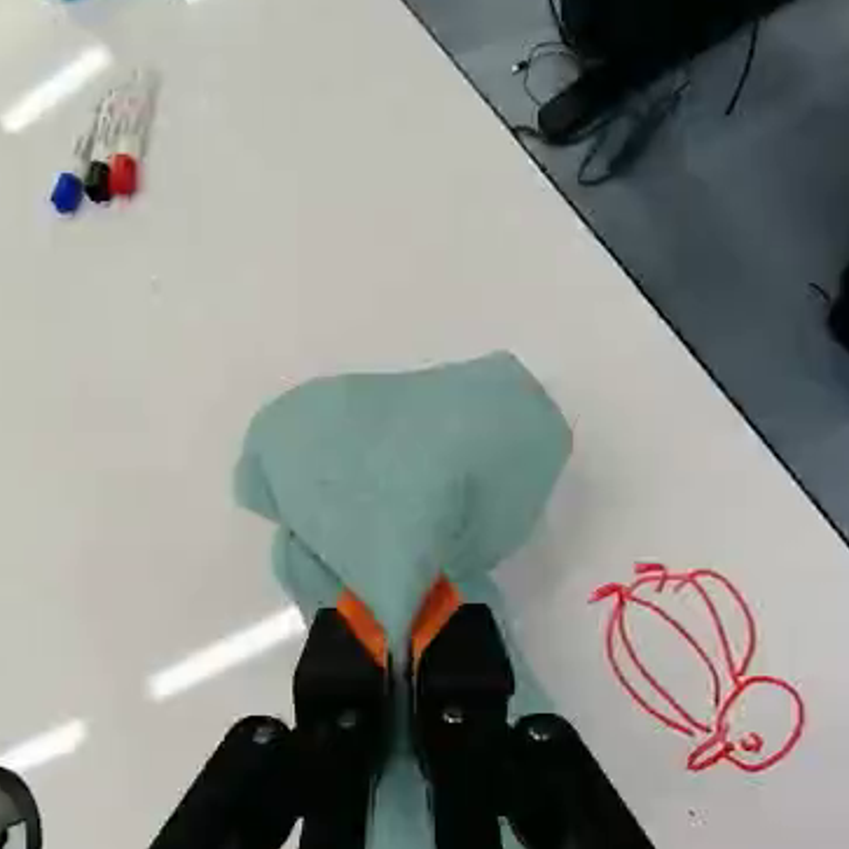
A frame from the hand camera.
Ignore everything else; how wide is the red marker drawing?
6.4 cm
